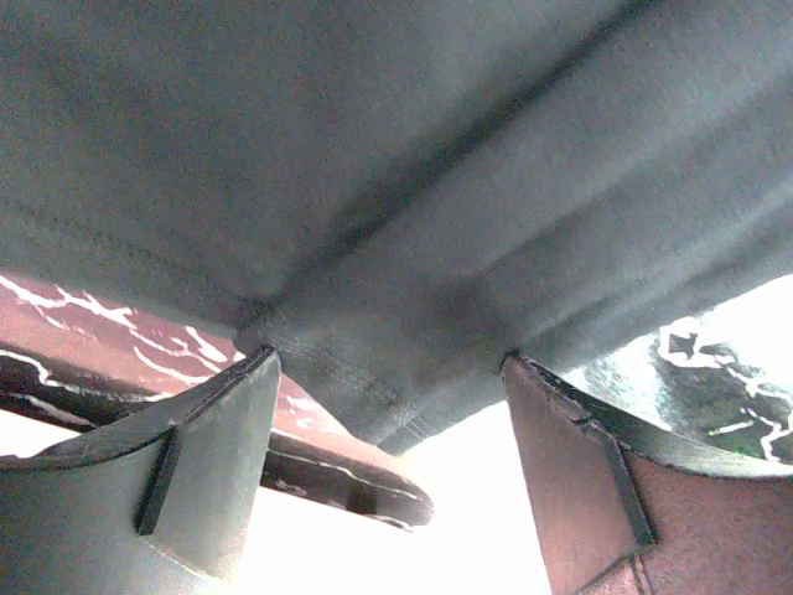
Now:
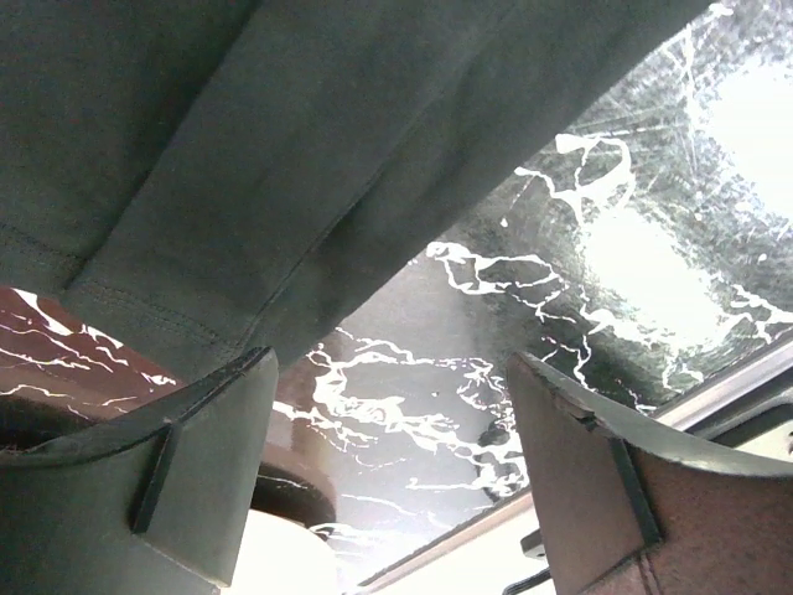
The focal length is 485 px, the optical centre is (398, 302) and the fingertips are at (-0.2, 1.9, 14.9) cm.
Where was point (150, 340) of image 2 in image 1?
[324, 389]
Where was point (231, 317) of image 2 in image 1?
[418, 379]
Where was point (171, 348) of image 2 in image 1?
[342, 399]
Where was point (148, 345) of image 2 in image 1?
[319, 394]
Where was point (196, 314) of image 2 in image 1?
[381, 370]
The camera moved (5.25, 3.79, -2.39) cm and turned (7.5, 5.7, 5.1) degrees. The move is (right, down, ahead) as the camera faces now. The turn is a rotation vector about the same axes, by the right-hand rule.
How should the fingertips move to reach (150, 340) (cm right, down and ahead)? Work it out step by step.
Same point in image 1: (324, 389)
Lens distortion: small
Without the rotation = (324, 389) rotated by (-7.5, -5.7, -5.1) degrees = (282, 468)
Parallax in x = 282 − 150 = 132 px
Pixels from centre = 282 − 398 = -116 px
Depth = (focal length × move right − pixels from centre × move ahead) / parallax = (485 × 5.25 − (-116) × (-2.39)) / 132 = (2546.25 − 277.24) / 132 = 2269.01 / 132 = 17.2 cm
Right of the camera = (x − centre x) × depth / focal length = (150 − 398) × 17.2 / 485 = -8.8 cm
Down from the camera = (y − centre y) × depth / focal length = (340 − 302) × 17.2 / 485 = 1.3 cm
From the fingertips = (right, down, depth) − fingertips = (-8.8, 1.3, 17.2) − (-0.2, 1.9, 14.9) = (-8.6, -0.6, 2.3) cm
Would the fingertips close on that exact spot? no
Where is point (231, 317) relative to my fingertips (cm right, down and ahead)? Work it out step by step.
Same point in image 1: (418, 379)
Lens distortion: small
Without the rotation = (418, 379) rotated by (-7.5, -5.7, -5.1) degrees = (379, 446)
Parallax in x = 379 − 231 = 148 px
Pixels from centre = 379 − 398 = -19 px
Depth = (focal length × move right − pixels from centre × move ahead) / parallax = (485 × 5.25 − (-19) × (-2.39)) / 148 = (2546.25 − 45.41) / 148 = 2500.84 / 148 = 16.9 cm
Right of the camera = (x − centre x) × depth / focal length = (231 − 398) × 16.9 / 485 = -5.8 cm
Down from the camera = (y − centre y) × depth / focal length = (317 − 302) × 16.9 / 485 = 0.5 cm
From the fingertips = (right, down, depth) − fingertips = (-5.8, 0.5, 16.9) − (-0.2, 1.9, 14.9) = (-5.6, -1.4, 2.0) cm
Would the fingertips close on that exact spot? no
